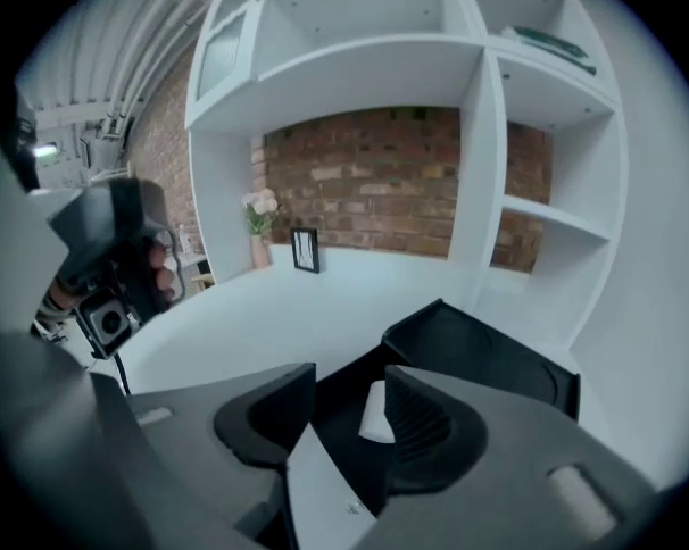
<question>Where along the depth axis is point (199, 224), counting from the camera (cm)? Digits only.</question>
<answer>44</answer>
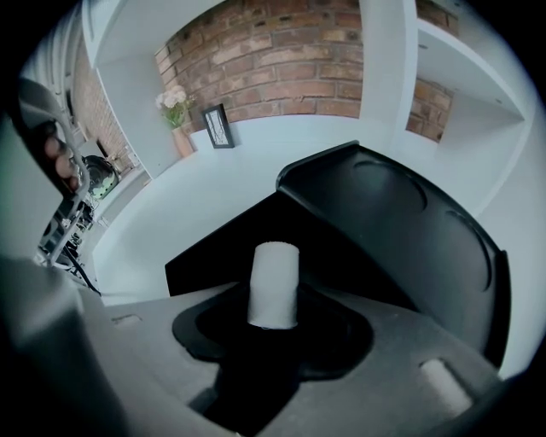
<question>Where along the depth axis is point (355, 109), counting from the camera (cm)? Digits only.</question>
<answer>30</answer>
